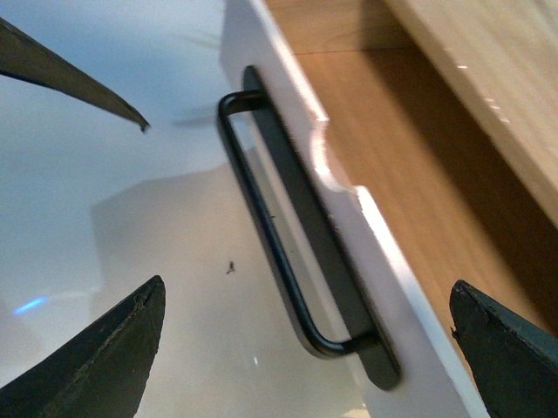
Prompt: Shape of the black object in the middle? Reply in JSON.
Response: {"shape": "long loop with rounded corners"}

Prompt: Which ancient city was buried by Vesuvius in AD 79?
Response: Pompeii was buried when Vesuvius erupted in AD 79.

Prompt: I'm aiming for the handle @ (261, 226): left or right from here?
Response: left

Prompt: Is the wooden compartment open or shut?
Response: The wooden compartment is open.

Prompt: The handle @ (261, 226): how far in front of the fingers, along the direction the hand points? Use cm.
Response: roughly 6.9 cm

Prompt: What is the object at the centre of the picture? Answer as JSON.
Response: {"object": "handle"}

